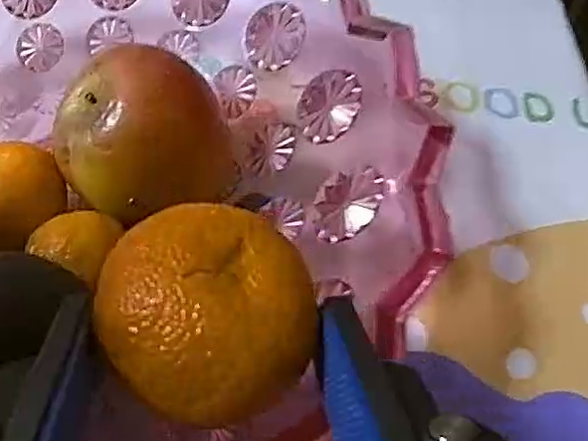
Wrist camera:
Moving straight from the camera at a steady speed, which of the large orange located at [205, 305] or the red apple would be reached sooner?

The large orange

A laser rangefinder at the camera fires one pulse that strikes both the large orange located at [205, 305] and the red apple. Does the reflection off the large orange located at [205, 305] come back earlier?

Yes

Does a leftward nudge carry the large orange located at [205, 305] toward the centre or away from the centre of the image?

Away from the centre

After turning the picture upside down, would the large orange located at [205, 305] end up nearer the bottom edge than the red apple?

No

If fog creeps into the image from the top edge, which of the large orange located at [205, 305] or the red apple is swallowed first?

The red apple

